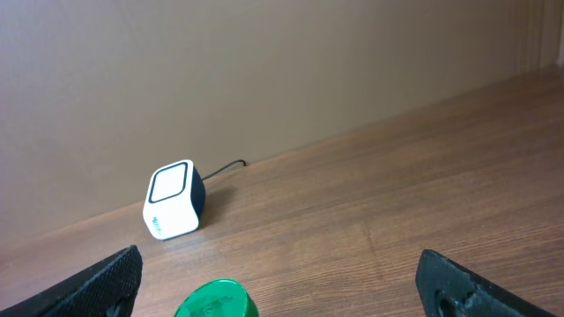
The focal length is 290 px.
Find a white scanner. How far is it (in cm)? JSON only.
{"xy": [172, 211], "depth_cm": 46.7}
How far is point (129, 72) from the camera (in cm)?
55.8
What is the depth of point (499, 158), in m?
0.379
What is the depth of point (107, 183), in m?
0.667
